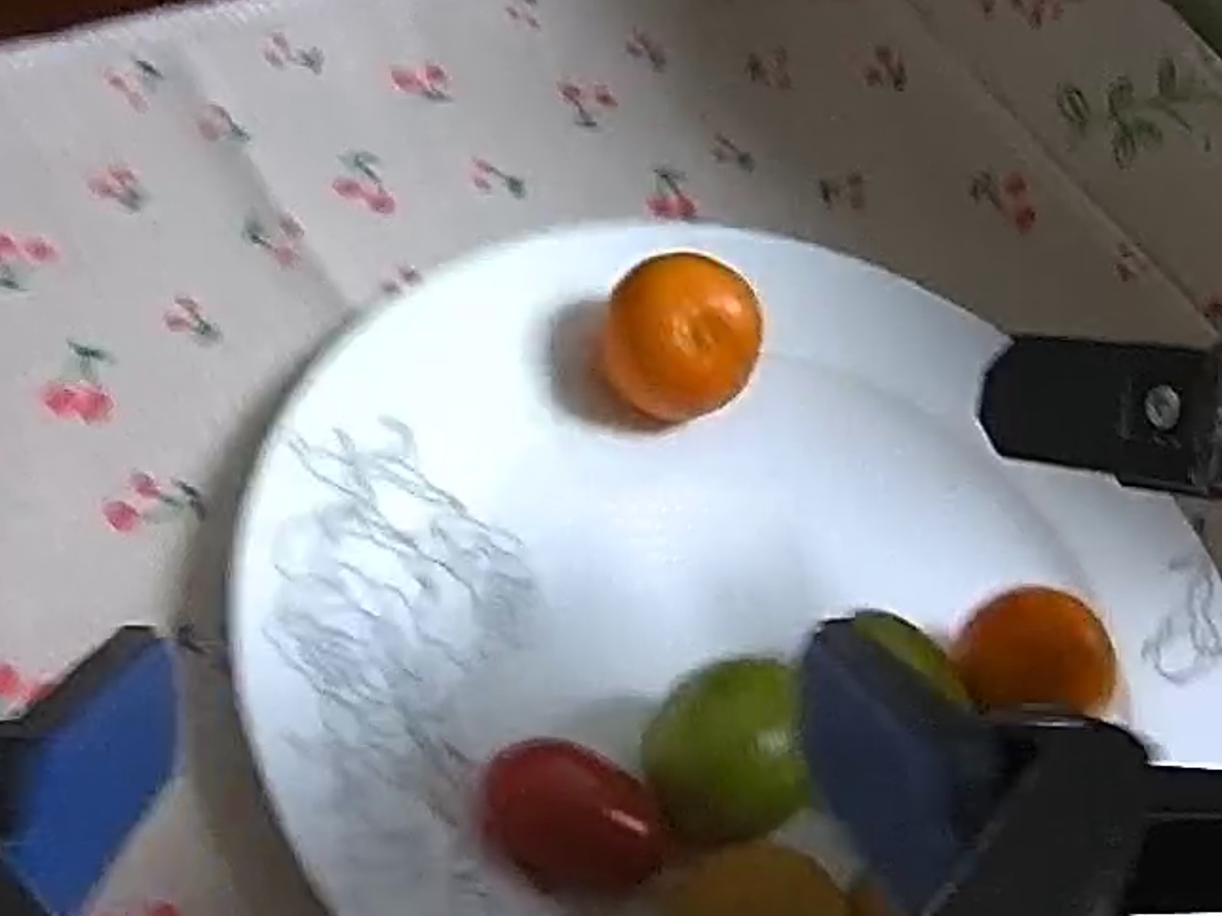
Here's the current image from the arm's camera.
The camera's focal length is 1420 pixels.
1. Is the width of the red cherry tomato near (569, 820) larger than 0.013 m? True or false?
True
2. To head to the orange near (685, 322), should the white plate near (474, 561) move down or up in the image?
Up
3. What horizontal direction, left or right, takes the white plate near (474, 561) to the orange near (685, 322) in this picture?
Right
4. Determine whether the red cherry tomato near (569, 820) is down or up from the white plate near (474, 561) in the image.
Down
